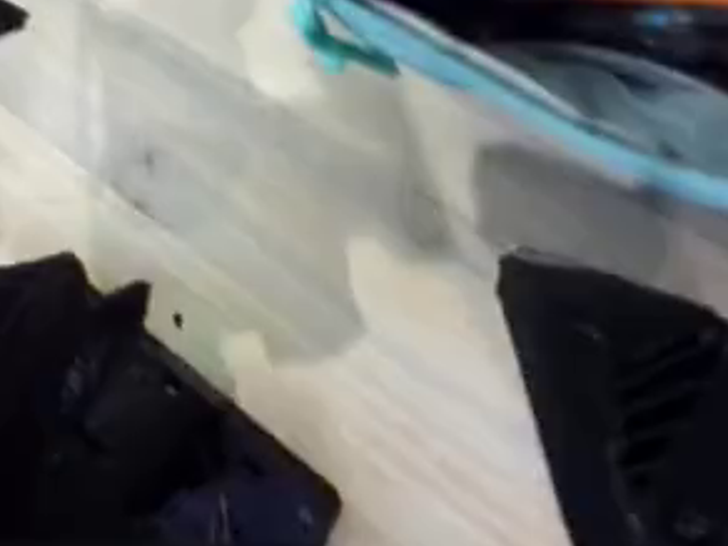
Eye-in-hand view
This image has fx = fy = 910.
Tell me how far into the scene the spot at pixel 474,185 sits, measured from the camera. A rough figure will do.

35 cm

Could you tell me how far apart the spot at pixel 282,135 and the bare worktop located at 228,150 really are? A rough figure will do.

3 cm

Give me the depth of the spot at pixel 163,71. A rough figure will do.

42 cm

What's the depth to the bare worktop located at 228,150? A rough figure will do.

41 cm

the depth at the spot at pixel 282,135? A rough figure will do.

39 cm

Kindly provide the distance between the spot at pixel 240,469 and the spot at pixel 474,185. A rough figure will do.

19 cm

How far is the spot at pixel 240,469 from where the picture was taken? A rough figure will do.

45 cm

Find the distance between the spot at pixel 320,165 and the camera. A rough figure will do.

39 cm

